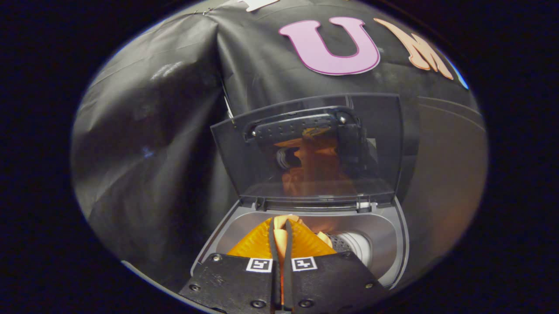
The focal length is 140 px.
Q1. Is the gap between the camera and the spot at pixel 308,85 smaller than 300 millimeters?
A1. No.

Q2. What's the z-distance of the spot at pixel 384,190 from the camera?
A2. 223 millimeters, roughly.

Q3. The spot at pixel 302,122 vs the spot at pixel 314,164: is the first one nearer the camera?
A3. Yes.

